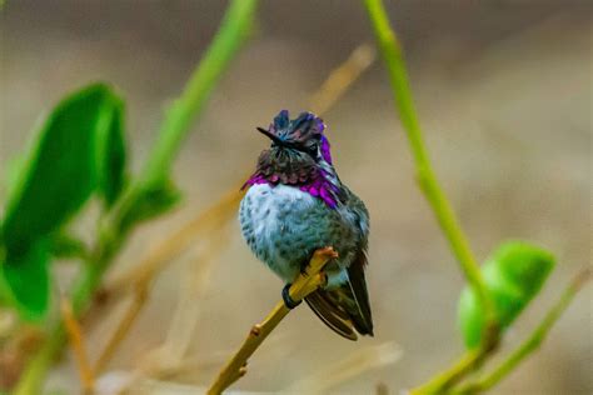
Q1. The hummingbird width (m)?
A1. To fit around the hummingbird, the fingers should spread 0.033m.

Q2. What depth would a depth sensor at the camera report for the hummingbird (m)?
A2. Measured from the camera, the hummingbird is 0.441m away.

